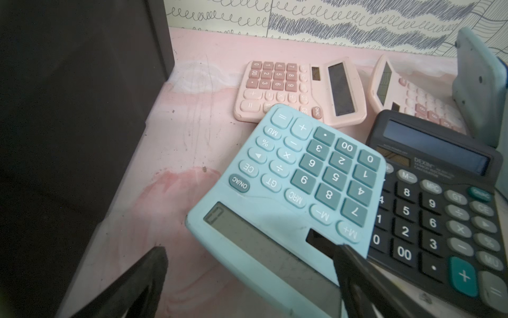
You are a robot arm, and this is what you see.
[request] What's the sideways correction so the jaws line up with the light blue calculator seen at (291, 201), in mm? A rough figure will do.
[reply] right by 32
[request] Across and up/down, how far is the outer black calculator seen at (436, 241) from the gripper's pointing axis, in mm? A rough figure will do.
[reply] right by 153 and down by 37
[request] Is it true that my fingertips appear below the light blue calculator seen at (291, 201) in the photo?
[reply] yes
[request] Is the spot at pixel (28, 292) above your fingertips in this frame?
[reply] no
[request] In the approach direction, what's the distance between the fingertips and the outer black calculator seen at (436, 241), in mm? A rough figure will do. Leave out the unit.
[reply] 38
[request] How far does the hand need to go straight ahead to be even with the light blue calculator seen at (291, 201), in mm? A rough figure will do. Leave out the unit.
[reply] 45
